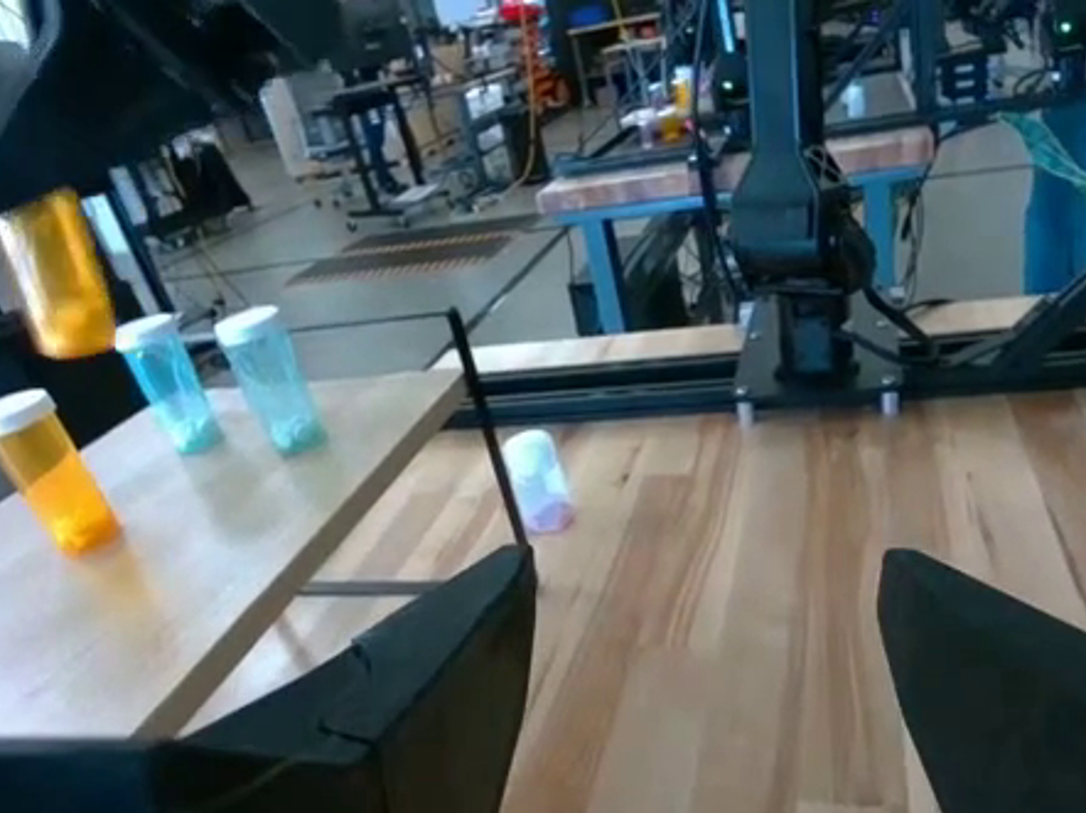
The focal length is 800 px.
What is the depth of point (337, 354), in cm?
330.4
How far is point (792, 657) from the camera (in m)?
0.402
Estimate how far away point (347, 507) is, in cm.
31.9
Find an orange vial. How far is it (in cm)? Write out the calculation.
Location: (15, 421)
Endpoints: (1, 398), (83, 551)
Apparent size = sqrt((83 - 1)^2 + (551 - 398)^2) = 174 px
Real size: about 6.6 cm
Distance from the camera = focal length * real size / apparent size = 800 * 6.6 / 174 = 30.3 cm
